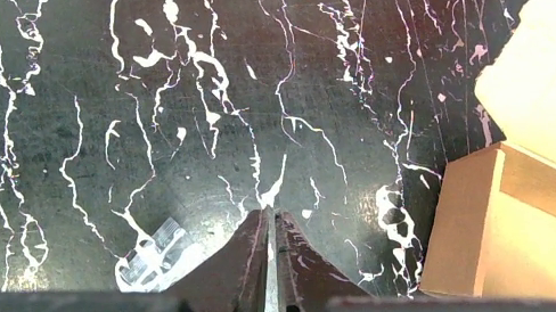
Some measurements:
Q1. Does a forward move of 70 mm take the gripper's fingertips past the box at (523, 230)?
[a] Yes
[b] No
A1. [b] No

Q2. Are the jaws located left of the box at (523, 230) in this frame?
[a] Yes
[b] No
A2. [a] Yes

